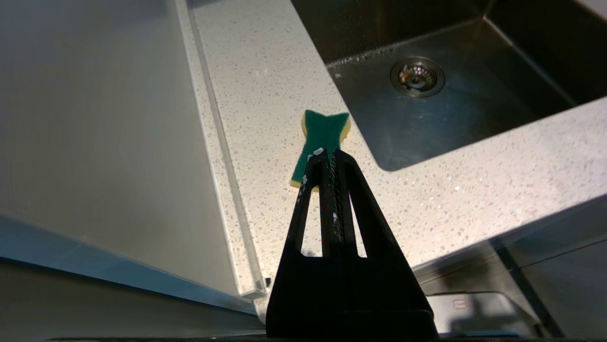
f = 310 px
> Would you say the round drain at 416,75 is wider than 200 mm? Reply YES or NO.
NO.
